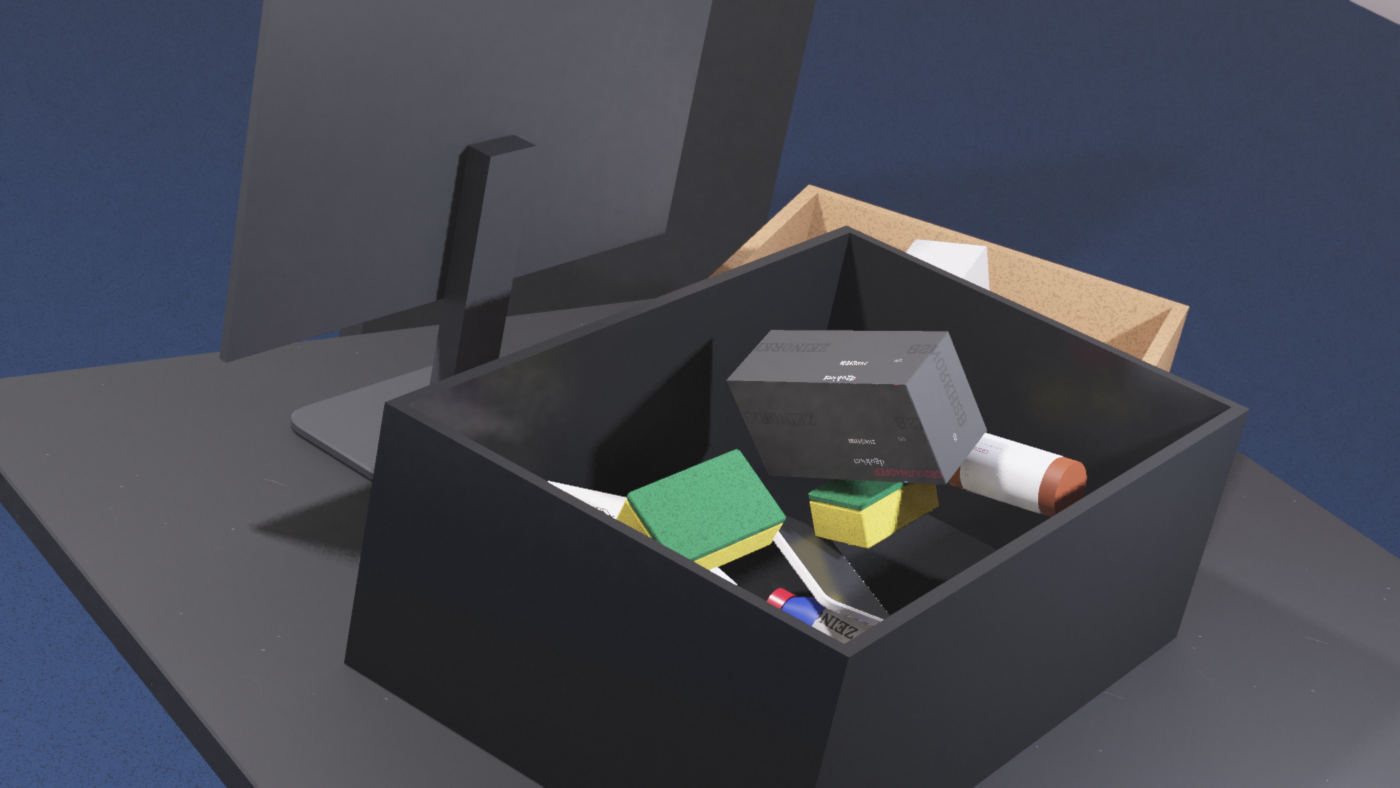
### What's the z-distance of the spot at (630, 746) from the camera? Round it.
Approximately 6 feet.

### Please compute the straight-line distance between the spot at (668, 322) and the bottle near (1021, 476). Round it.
Approximately 1 foot.

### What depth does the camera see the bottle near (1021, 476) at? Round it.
Approximately 7 feet.

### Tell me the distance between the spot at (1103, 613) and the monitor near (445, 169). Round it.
Approximately 2 feet.

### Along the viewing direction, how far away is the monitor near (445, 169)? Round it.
Approximately 7 feet.

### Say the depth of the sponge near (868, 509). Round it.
Approximately 7 feet.

